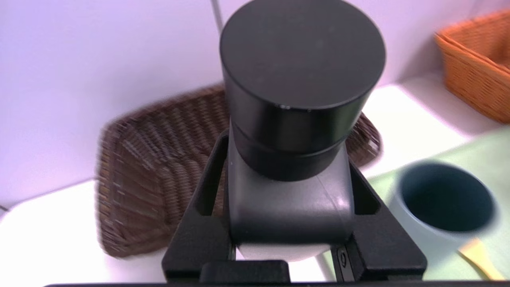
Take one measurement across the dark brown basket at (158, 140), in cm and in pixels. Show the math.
Real size: about 20.3 cm
Opposite edges: (104, 249), (183, 94)
Apparent size = sqrt((183 - 104)^2 + (249 - 94)^2) = 174 px
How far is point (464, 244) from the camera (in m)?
0.193
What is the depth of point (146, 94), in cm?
33.9
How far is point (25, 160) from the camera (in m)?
0.355
